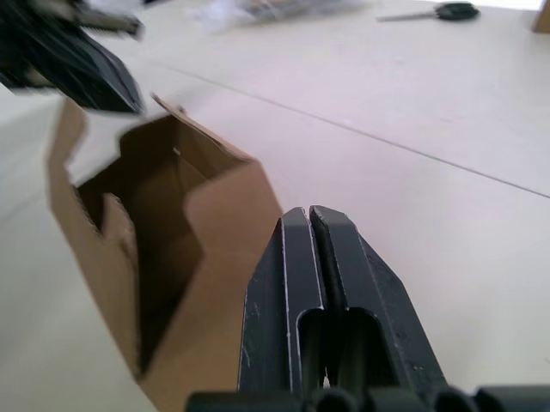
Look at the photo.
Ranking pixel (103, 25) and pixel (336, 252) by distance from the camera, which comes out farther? Pixel (103, 25)
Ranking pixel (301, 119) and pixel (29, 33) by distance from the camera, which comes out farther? Pixel (301, 119)
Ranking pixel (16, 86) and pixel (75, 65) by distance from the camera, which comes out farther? Pixel (16, 86)
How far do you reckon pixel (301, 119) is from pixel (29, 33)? 20.2 centimetres
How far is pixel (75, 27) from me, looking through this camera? 16.7 centimetres
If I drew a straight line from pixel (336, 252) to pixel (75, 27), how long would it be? 18.0 centimetres
